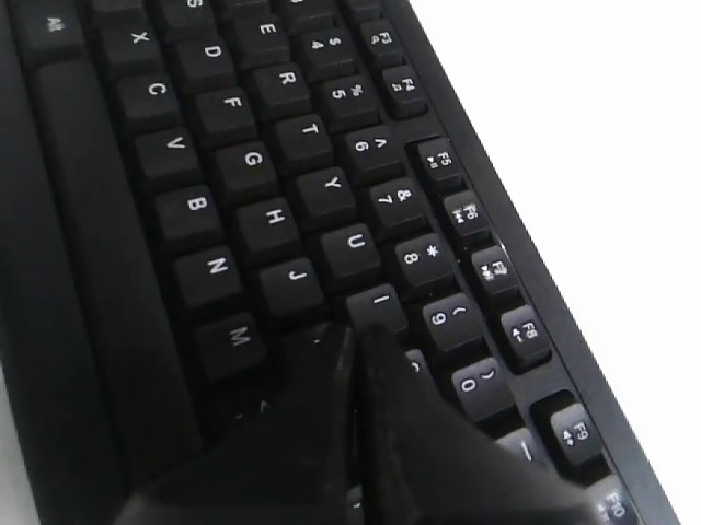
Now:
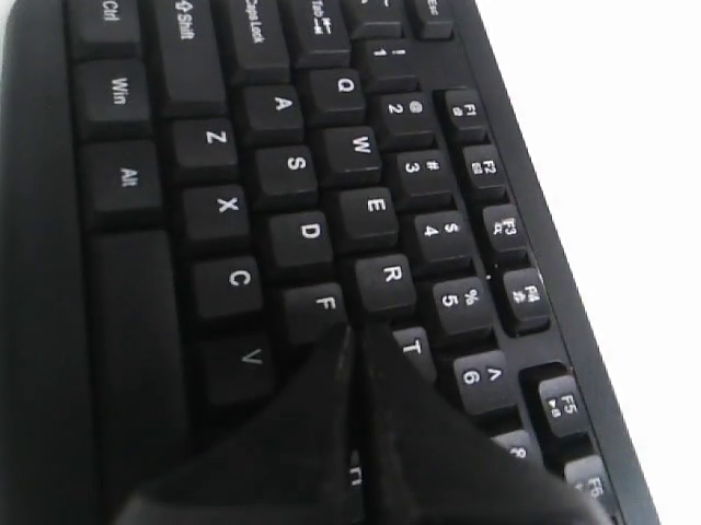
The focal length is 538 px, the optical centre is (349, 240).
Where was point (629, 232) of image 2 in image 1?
[507, 55]
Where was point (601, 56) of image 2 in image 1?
out of view
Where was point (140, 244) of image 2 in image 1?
[71, 71]
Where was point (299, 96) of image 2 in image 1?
out of view
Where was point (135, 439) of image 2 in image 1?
[88, 204]
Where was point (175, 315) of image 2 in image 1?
[107, 119]
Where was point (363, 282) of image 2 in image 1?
[262, 85]
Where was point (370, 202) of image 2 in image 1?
[262, 27]
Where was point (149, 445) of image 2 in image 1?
[100, 208]
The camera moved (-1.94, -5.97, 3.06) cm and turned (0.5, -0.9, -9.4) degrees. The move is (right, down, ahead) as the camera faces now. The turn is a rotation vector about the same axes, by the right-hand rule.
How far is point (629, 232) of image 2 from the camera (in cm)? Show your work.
Same point in image 1: (507, 55)
Lens distortion: small
Corrected for the turn = (507, 55) rotated by (-0.5, 0.9, 9.4) degrees = (544, 88)
Shift in y = 88 - 232 = -144 px
Pixels from centre = 88 - 240 = -152 px
Depth = (focal length * move down - pixels from centre * move ahead) / shift = (538 * (-5.97) - (-152) * 3.06) / (-144) = (-3211.86 - (-465.12)) / (-144) = -2746.74 / (-144) = 19.1 cm
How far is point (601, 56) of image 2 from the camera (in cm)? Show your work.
Same point in image 1: out of view, so can't triangulate
Estimated depth ~ 22.1 cm
